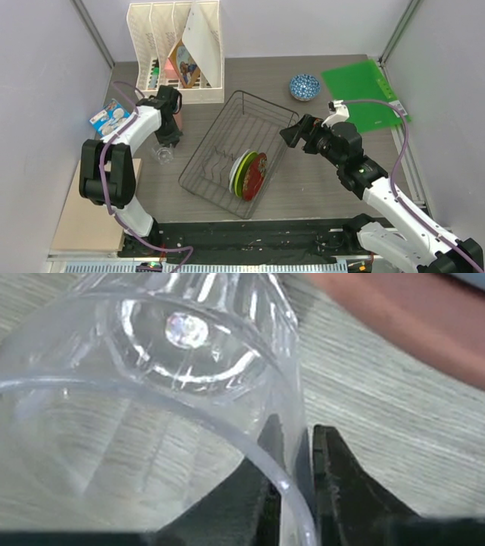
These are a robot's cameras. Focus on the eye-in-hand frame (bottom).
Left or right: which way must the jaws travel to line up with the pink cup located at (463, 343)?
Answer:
right
